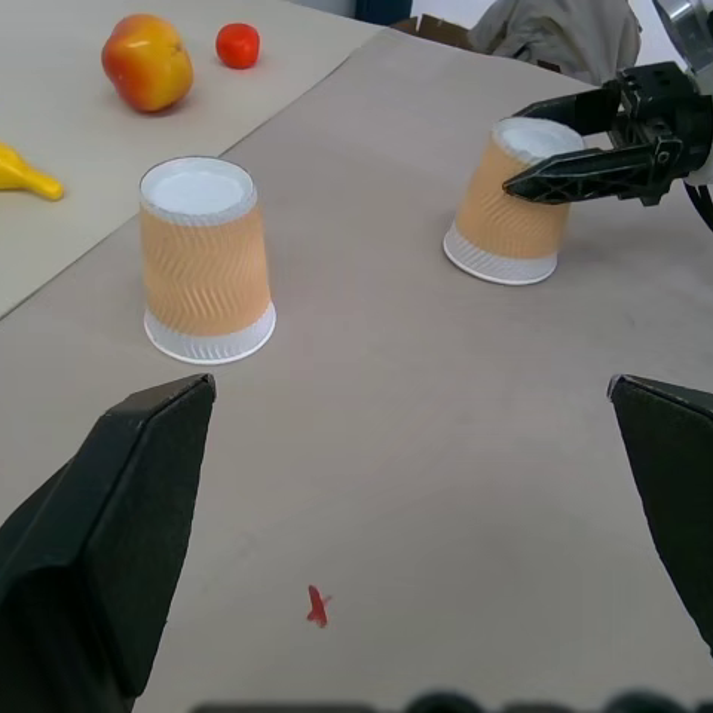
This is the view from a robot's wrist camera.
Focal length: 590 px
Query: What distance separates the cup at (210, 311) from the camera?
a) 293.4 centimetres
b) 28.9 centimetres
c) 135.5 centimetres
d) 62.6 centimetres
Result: b)
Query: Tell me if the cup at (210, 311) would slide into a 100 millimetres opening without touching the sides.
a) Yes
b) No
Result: a)
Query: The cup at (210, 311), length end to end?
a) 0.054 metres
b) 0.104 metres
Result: b)
